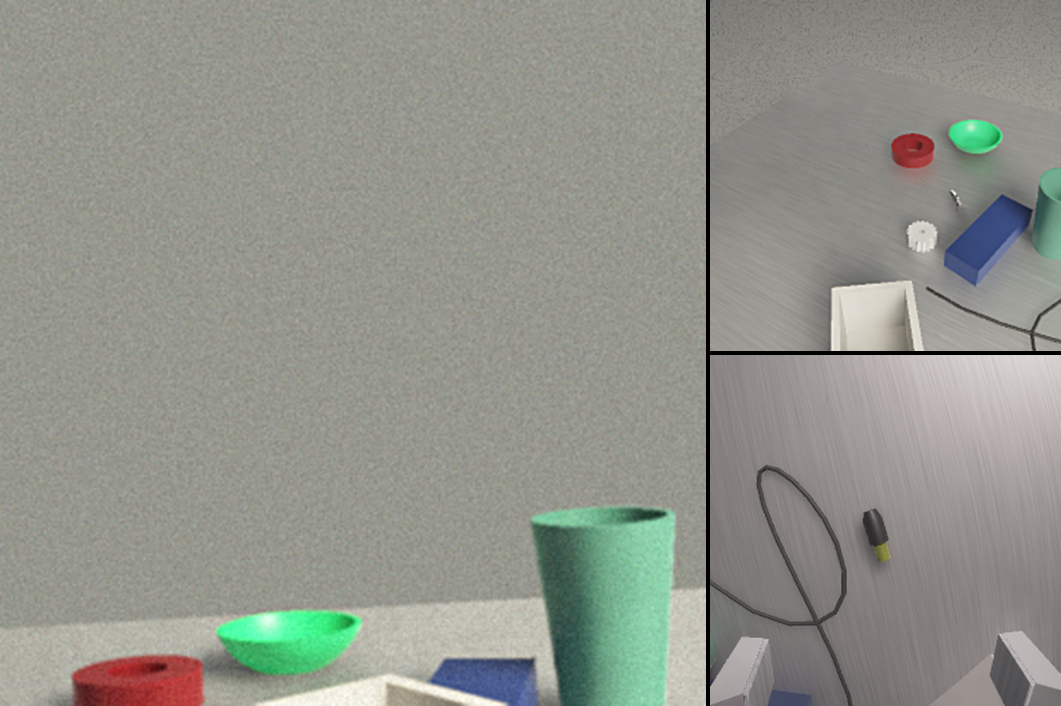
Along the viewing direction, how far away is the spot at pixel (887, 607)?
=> 0.279 m
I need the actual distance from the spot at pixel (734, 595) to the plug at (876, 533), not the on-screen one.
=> 0.137 m
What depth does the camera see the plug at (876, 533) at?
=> 0.255 m
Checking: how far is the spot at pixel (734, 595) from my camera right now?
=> 0.291 m
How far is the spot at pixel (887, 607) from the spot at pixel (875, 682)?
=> 0.070 m
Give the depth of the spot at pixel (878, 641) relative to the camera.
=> 0.284 m
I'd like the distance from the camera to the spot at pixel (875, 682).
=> 0.291 m
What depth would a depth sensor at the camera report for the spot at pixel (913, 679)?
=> 0.287 m
